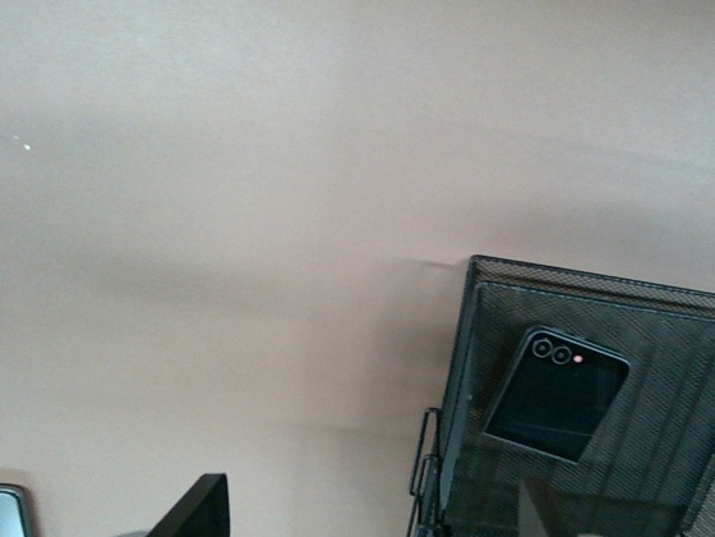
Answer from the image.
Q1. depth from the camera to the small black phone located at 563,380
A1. 31.6 cm

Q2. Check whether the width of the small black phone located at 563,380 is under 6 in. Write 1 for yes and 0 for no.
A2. 1

